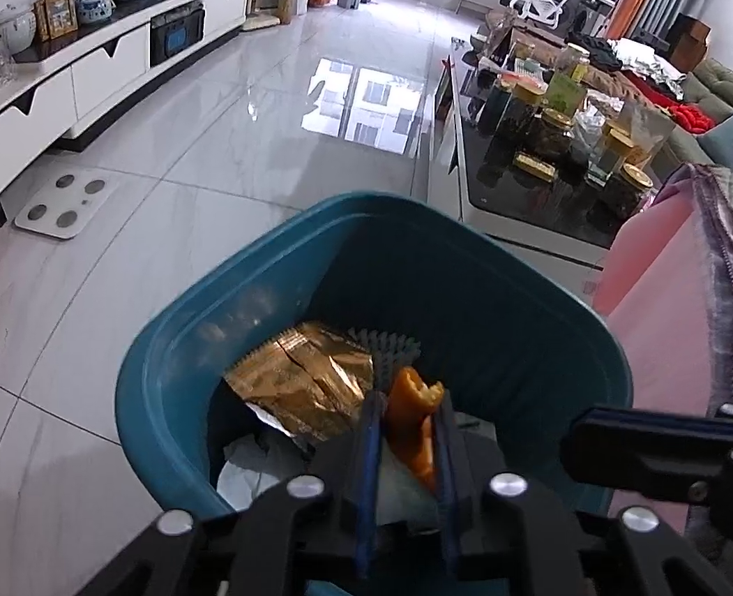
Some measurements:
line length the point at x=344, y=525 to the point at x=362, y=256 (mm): 189
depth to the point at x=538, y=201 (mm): 779
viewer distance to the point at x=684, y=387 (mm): 162
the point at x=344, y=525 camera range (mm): 72
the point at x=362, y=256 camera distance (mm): 249
